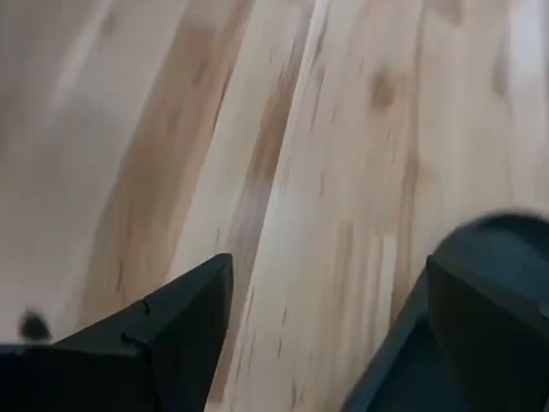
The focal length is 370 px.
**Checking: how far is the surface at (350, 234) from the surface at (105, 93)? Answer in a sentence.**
A string stretched from the surface at (350, 234) to the surface at (105, 93) would measure 18.2 centimetres.

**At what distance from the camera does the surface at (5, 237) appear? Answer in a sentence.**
From the viewpoint of this photo, the surface at (5, 237) is 21.0 centimetres away.

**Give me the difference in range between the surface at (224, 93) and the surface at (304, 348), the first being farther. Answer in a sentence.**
Taking the surface at (304, 348) as the reference, the surface at (224, 93) is farther away by 4.1 centimetres.

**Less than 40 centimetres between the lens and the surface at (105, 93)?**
Yes.

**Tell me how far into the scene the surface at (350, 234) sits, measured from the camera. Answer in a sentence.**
Looking through the camera, the surface at (350, 234) is about 24.7 centimetres away.

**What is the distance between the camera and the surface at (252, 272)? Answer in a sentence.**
Measured from the camera, the surface at (252, 272) is 22.8 centimetres away.

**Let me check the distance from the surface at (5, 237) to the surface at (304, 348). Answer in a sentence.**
The vector from the surface at (5, 237) to the surface at (304, 348) has a length of 17.7 centimetres.

